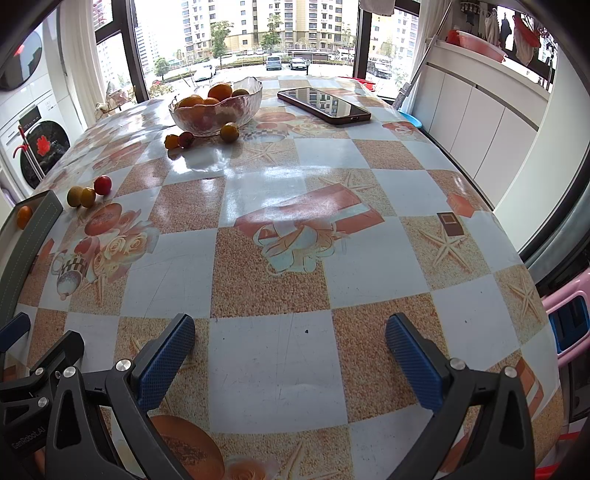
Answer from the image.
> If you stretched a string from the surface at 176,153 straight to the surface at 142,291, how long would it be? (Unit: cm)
about 17.4 cm
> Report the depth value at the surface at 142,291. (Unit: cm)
about 12.2 cm
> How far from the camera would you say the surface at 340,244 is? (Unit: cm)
about 14.2 cm
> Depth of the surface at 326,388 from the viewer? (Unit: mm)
about 93 mm
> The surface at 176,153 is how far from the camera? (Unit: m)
about 0.220 m
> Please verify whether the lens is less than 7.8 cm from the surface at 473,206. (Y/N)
N
